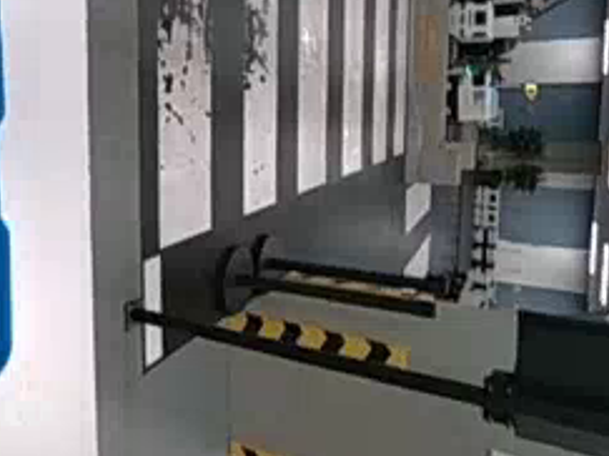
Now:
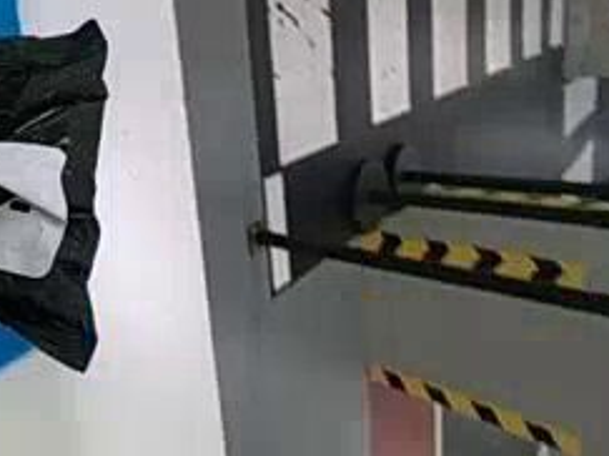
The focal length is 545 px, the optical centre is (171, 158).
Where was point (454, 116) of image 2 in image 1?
[314, 210]
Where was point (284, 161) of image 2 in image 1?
[163, 245]
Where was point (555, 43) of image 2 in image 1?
[397, 152]
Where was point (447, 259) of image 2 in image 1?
[299, 340]
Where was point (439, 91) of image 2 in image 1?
[302, 188]
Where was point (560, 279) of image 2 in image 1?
[388, 360]
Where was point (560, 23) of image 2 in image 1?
[401, 136]
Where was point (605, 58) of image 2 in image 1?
[435, 168]
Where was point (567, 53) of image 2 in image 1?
[407, 161]
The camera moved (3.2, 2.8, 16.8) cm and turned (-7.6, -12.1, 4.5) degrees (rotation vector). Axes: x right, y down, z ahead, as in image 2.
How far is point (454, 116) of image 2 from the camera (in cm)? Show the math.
Match in image 1: (314, 210)
Lens distortion: small
With the camera's turn undone = (314, 210) rotated by (7.6, 12.1, -4.5) degrees = (447, 122)
Shift in x = 447 − 454 = -7 px, too small to triangulate
Depth ≈ 314.2 cm
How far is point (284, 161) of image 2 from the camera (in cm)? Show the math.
Match in image 1: (163, 245)
Lens distortion: small
With the camera's turn undone = (163, 245) rotated by (7.6, 12.1, -4.5) degrees = (283, 169)
Shift in y = 169 − 161 = 8 px, too small to triangulate
Depth ≈ 191.9 cm
